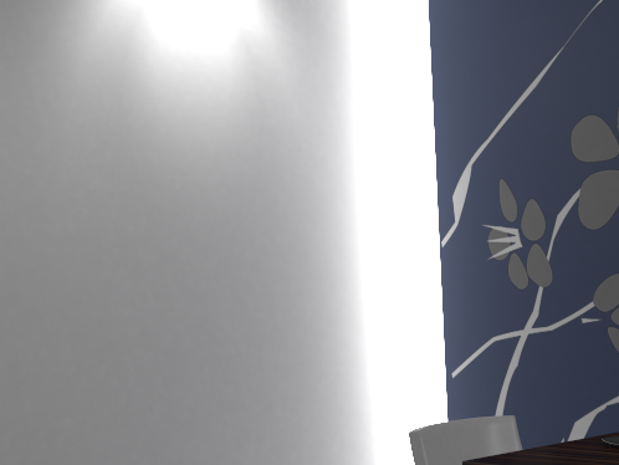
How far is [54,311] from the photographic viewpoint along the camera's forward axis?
497cm

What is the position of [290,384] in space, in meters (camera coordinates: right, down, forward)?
(-0.10, 0.80, 5.74)

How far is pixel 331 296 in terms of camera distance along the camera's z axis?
5958 millimetres

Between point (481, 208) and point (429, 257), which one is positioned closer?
point (481, 208)

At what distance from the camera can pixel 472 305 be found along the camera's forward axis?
19.3 ft

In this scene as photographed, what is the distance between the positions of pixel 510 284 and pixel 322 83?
58.5 inches

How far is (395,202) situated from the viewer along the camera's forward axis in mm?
6310

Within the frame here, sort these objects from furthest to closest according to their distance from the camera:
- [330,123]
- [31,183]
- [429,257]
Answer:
[429,257] > [330,123] > [31,183]

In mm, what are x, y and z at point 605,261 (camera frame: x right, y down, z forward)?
(1415, 137, 5196)

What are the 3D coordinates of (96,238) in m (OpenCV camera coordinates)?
(-0.97, 0.03, 5.13)

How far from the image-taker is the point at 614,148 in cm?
517

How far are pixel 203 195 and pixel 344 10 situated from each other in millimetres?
1434

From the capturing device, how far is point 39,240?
16.3 ft

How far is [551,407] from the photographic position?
544 cm

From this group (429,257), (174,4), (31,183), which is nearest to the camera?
(31,183)

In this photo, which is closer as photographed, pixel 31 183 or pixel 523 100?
pixel 31 183

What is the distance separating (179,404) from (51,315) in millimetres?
779

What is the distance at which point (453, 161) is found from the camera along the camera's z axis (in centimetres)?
600

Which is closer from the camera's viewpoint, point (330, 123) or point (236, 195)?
point (236, 195)

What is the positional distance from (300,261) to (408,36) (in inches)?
61.4

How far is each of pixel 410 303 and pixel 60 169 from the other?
222cm

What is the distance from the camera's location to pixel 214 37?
5633mm

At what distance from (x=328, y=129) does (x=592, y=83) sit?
147 centimetres
